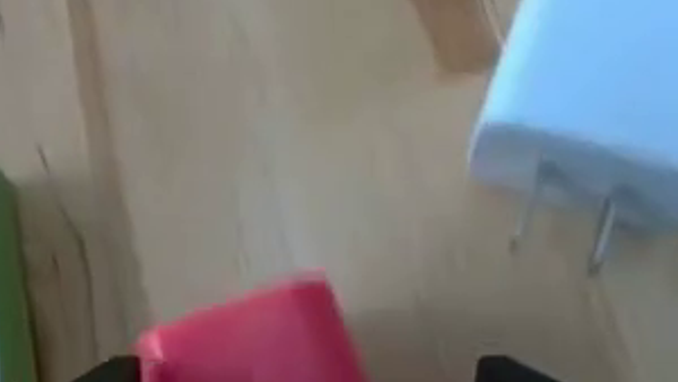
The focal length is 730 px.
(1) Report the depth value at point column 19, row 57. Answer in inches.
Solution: 6.3 inches
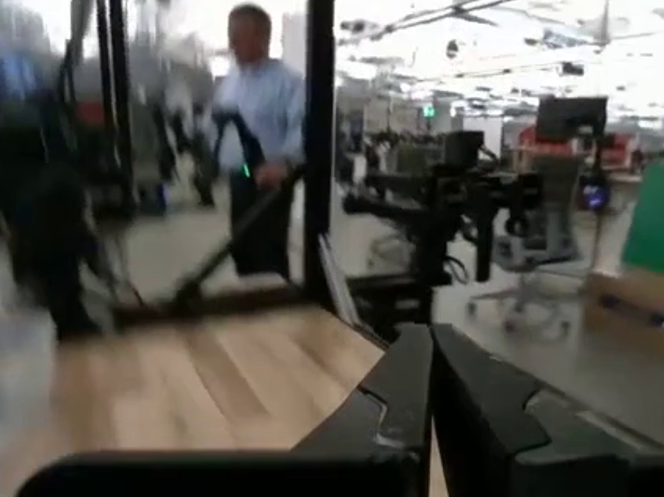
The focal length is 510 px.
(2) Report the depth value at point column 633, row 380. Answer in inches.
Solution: 94.9 inches
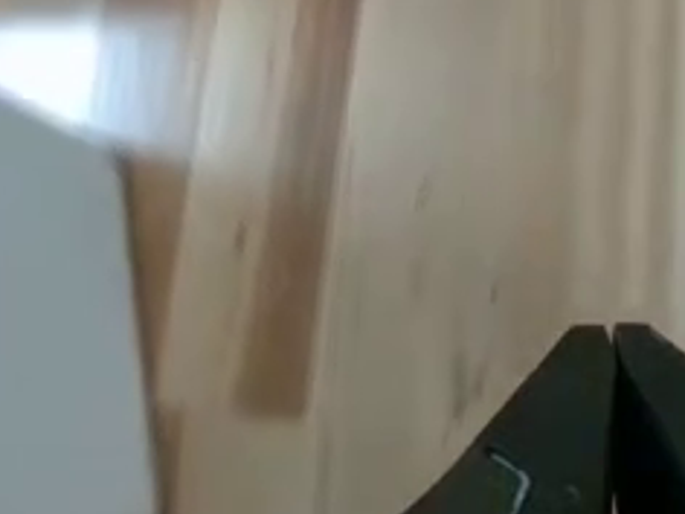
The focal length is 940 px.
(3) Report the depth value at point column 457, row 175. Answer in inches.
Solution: 8.0 inches
